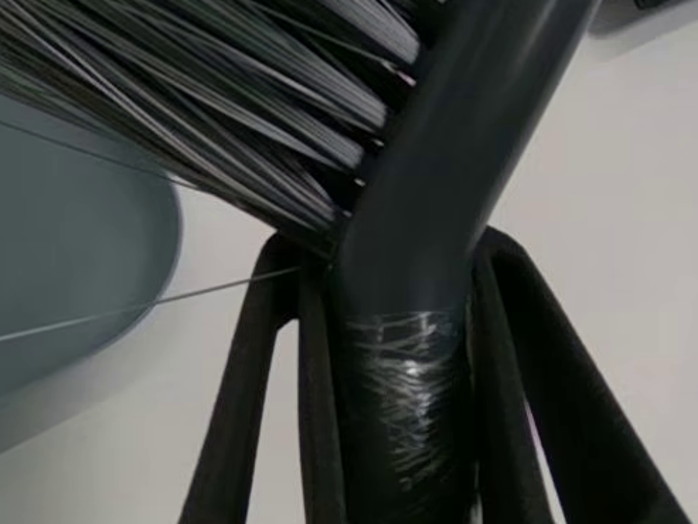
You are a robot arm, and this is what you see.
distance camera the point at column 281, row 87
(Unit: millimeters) 108 millimeters.
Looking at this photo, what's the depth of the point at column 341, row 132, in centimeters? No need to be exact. Maybe 11 centimeters.
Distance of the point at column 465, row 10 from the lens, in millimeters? Roughly 105 millimeters.
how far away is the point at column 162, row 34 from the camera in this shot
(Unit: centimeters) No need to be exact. I'd say 11 centimeters.
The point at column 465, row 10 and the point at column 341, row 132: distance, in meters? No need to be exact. About 0.02 meters, straight-line.
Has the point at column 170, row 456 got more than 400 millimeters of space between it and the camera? No.
